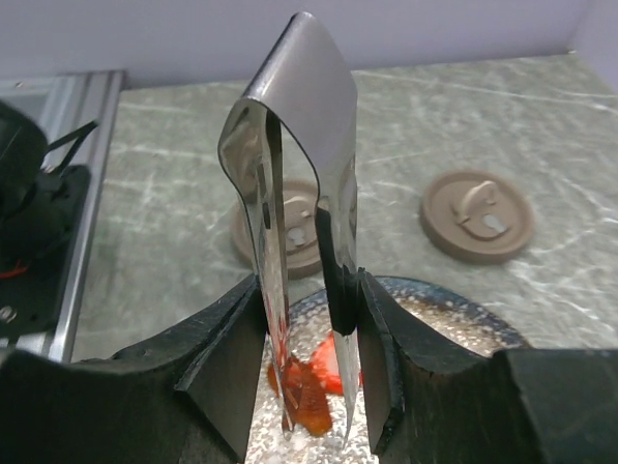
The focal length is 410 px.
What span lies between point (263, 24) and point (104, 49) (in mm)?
220

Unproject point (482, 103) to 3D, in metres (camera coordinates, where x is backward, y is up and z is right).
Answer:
(-0.555, 0.180, 0.243)

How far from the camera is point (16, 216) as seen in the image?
0.353 m

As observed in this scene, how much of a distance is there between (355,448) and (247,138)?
0.273 meters

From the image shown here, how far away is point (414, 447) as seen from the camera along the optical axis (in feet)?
0.200

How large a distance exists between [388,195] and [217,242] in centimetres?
19.3

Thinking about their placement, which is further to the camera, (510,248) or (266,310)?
(510,248)

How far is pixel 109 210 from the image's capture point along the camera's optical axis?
0.444 m

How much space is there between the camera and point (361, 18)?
22.63 inches

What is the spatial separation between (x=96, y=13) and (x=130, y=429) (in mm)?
611

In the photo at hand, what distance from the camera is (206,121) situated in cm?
53.1

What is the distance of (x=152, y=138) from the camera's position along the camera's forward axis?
0.513 meters

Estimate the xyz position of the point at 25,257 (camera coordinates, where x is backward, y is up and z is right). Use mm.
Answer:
(-386, -24, -264)

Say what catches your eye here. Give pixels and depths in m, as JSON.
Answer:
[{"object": "speckled plate", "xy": [458, 319], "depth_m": 0.350}]

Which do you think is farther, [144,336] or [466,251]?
[466,251]

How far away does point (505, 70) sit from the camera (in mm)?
603

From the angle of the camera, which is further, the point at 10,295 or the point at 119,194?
the point at 119,194

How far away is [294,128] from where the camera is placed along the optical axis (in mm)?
93
